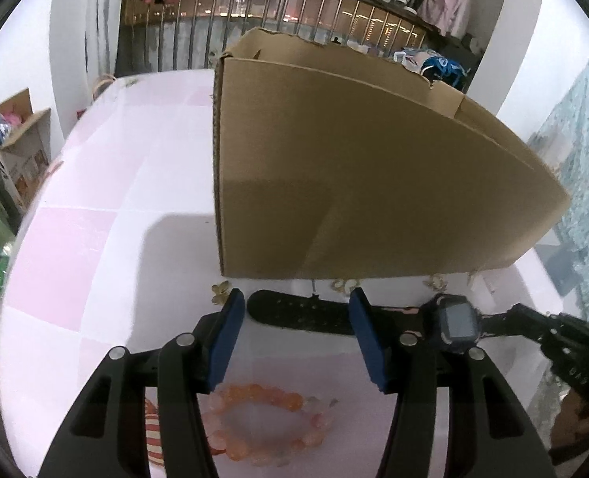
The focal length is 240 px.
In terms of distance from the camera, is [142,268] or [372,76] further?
[372,76]

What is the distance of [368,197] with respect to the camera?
0.091 metres

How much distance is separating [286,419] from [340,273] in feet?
0.287

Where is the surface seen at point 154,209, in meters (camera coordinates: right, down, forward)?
(-0.099, -0.020, 0.150)

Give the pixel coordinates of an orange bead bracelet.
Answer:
(264, 424)

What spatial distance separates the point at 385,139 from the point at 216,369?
0.309 feet

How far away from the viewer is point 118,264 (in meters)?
0.120

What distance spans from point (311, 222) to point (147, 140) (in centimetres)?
20.8

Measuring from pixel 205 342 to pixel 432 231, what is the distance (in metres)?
0.119

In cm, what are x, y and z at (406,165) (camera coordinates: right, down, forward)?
(4.0, -2.6, 7.8)

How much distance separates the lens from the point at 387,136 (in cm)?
6.8

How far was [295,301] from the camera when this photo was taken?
129 millimetres

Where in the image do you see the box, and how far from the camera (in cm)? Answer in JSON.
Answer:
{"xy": [367, 188], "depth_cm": 8.7}

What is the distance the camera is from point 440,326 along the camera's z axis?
123mm

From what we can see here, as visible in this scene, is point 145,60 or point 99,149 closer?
point 99,149

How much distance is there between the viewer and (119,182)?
159 millimetres

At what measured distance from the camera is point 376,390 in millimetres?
107

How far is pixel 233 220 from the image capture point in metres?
0.095
